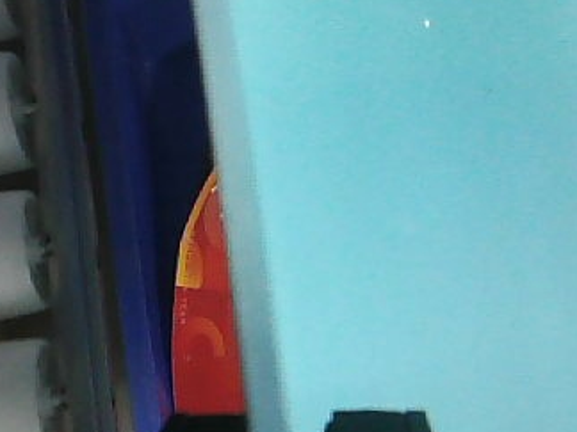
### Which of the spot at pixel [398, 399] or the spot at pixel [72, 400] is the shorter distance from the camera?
spot at pixel [398, 399]

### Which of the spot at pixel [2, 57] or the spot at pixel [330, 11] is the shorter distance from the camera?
spot at pixel [330, 11]

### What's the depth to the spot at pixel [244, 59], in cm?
21

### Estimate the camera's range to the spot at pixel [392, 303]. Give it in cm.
20

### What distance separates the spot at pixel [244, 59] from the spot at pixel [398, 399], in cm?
9

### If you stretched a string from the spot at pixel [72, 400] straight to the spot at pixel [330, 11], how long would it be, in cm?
13

